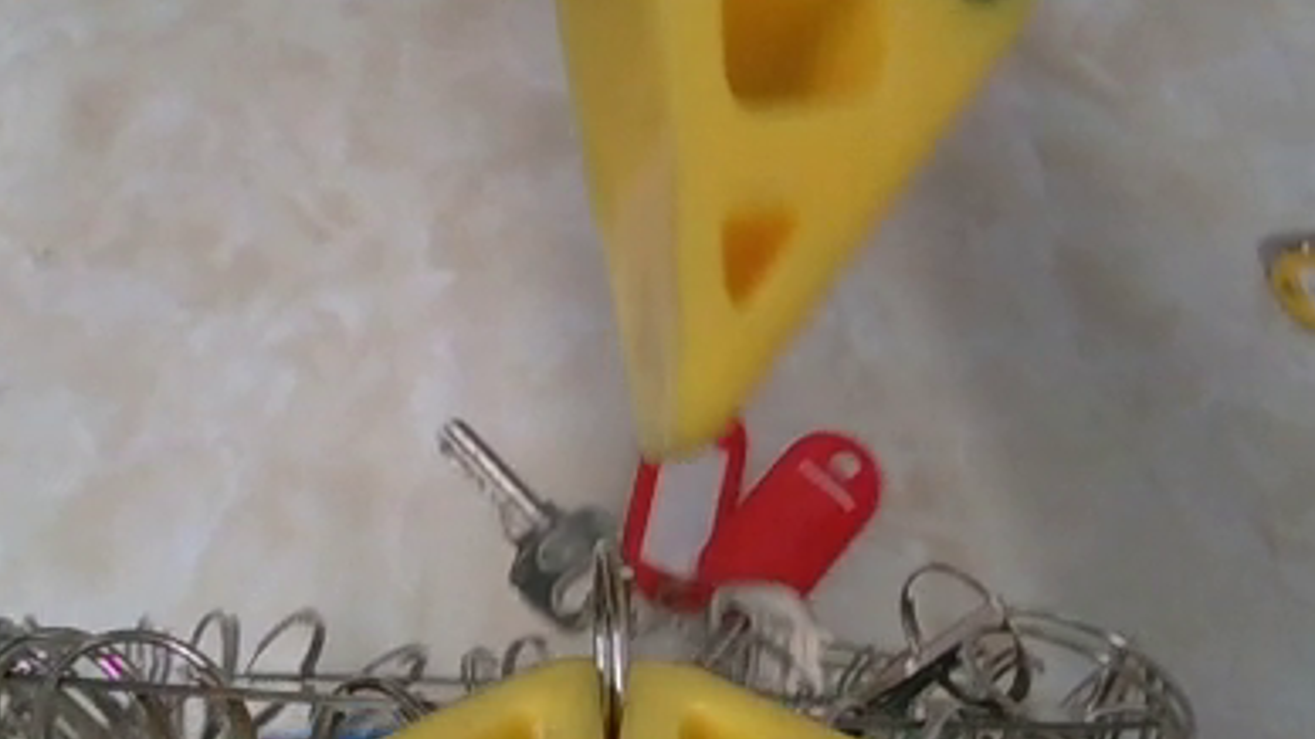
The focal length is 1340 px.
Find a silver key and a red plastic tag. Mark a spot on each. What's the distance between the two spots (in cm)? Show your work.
Silver key: at (554, 540), depth ≈ 27.1 cm
Red plastic tag: at (682, 506), depth ≈ 27.6 cm
Gap across the image ≈ 2.7 cm
Depth gap = 27.6 - 27.1 = 0.5 cm
Straight-line distance = √(gap across the image² + depth gap²) = √(2.7² + 0.5²) = 2.7 cm
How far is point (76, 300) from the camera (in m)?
0.300
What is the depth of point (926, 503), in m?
0.285
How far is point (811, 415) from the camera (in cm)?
29.6
